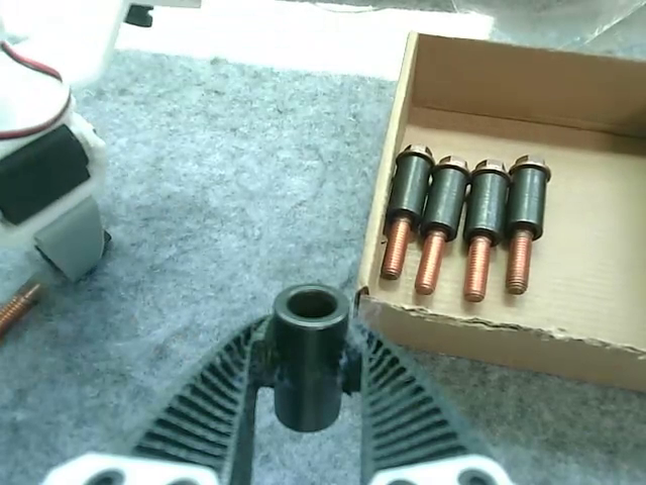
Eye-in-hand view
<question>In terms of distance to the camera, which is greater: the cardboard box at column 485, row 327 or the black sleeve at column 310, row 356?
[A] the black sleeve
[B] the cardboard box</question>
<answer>[B] the cardboard box</answer>
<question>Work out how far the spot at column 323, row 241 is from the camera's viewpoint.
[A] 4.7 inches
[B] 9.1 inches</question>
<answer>[B] 9.1 inches</answer>
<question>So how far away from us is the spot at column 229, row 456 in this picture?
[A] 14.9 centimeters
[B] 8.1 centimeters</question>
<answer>[B] 8.1 centimeters</answer>
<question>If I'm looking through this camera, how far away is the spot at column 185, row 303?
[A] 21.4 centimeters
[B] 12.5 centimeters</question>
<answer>[A] 21.4 centimeters</answer>
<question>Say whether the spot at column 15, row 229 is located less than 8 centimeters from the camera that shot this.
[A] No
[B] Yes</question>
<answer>[A] No</answer>
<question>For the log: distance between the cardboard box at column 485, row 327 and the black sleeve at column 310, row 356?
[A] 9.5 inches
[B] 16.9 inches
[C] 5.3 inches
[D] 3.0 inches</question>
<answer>[D] 3.0 inches</answer>
